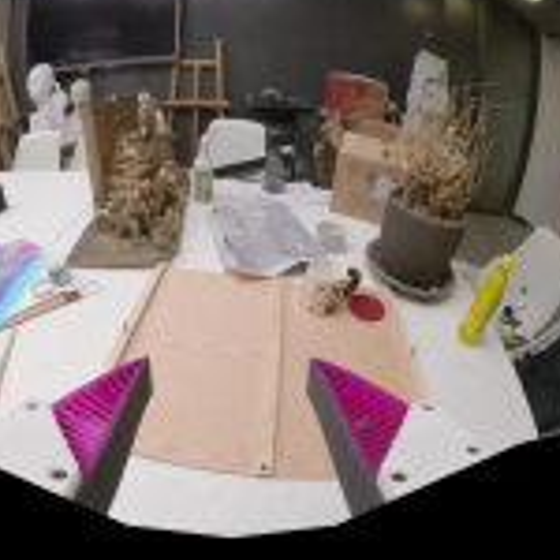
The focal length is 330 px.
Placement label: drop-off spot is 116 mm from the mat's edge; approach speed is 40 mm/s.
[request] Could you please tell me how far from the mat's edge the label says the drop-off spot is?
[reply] The label says the drop-off spot is 116 mm from the mat's edge.
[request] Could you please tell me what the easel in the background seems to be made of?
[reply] It looks like wood.
[request] When you look at this photo, can you tell me which of the two, the white table at (225, 505) or the spot at (143, 188), is positioned farther away from the camera that took it?
[reply] The spot at (143, 188).
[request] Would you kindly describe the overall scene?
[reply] A white table in what looks like an art studio holds a beige mat, a sculpted piece, a printed sheet of paper, a potted dry plant and various small items. White busts, chairs and an easel stand in the background near a dark wall with a screen. Two gripper fingers with magenta ribbed parts reach in from the bottom.
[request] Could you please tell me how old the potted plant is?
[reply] I can't tell from the photo.
